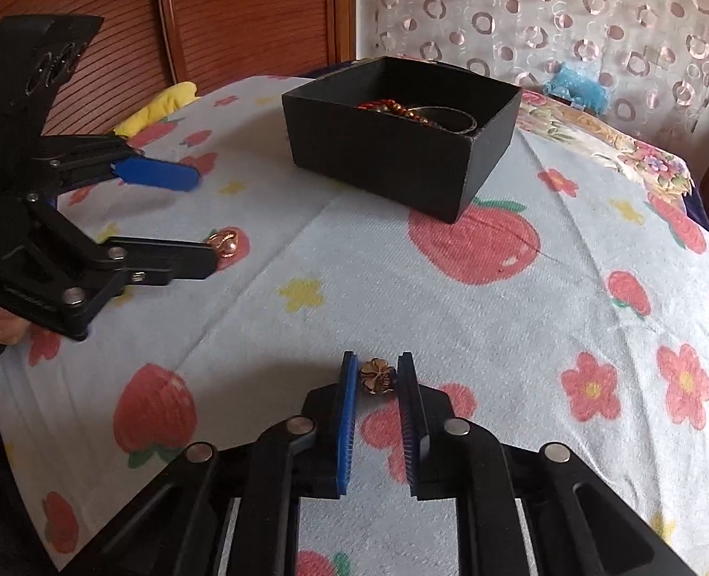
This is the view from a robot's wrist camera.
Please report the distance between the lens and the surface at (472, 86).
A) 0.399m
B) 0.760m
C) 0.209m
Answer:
C)
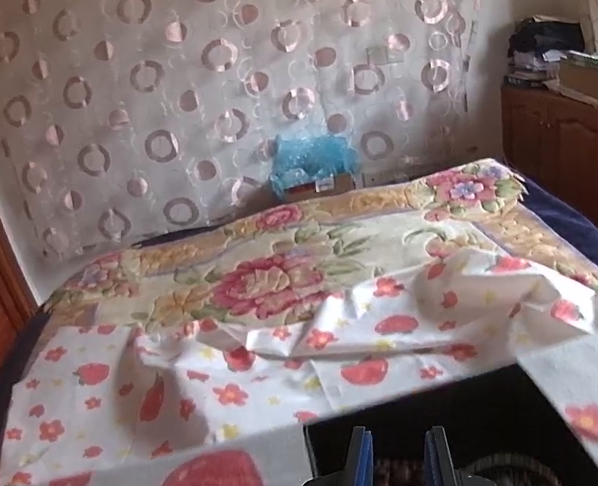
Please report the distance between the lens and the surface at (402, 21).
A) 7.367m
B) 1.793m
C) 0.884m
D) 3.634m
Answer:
B)
